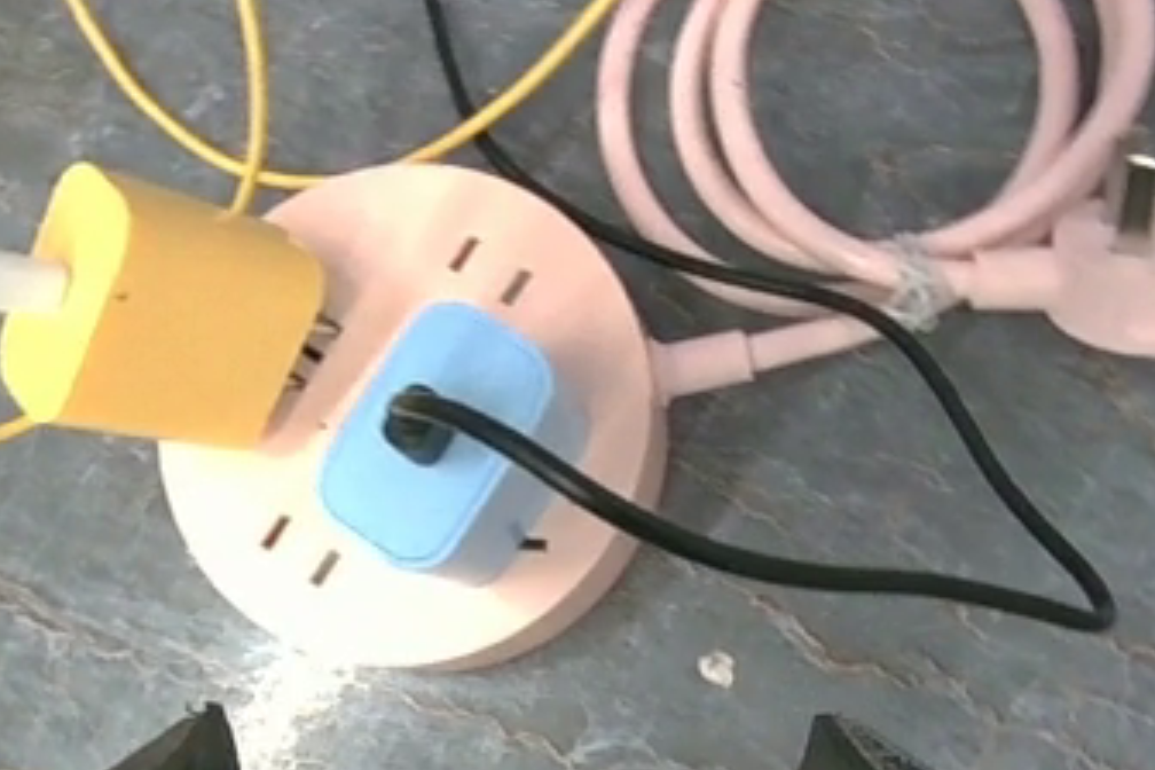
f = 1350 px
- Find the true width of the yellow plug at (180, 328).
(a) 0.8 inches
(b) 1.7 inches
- b
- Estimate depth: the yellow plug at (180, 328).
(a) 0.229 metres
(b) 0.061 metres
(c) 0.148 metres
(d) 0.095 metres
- a
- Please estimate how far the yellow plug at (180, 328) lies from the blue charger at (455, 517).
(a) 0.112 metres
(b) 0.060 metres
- b
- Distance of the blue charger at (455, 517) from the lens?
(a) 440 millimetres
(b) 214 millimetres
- b
